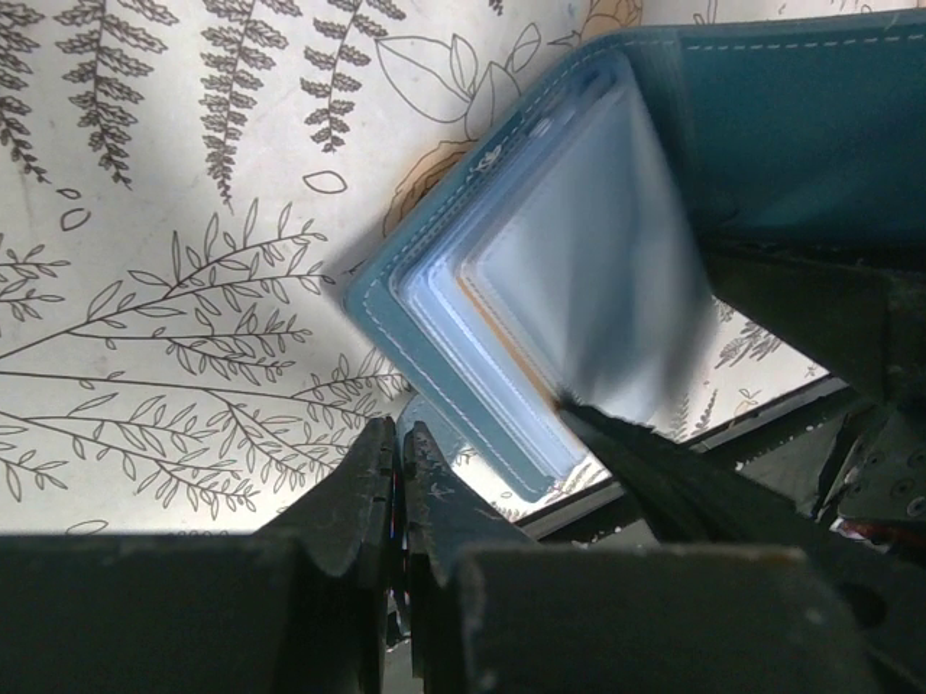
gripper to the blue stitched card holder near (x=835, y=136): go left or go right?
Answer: Right.
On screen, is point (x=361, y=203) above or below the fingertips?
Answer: Above.
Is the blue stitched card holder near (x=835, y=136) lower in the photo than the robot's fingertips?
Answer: No.
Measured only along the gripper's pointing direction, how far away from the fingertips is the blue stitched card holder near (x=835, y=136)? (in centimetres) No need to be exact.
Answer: 4 cm.
